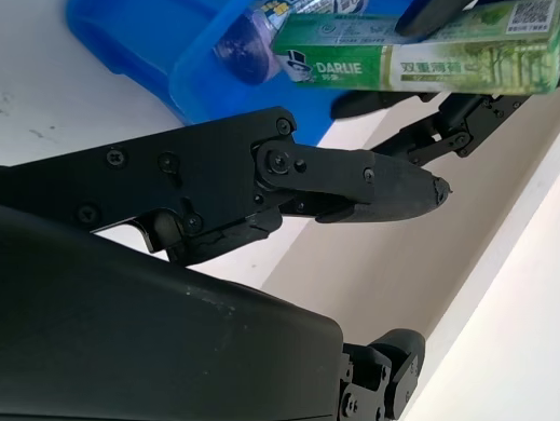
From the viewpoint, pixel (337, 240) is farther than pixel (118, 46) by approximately 50.2 cm.
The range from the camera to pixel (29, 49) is 18.8 cm.
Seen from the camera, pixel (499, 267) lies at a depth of 59.3 cm.
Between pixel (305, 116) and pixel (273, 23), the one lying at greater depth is pixel (305, 116).
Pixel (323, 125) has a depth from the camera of 32.7 cm.
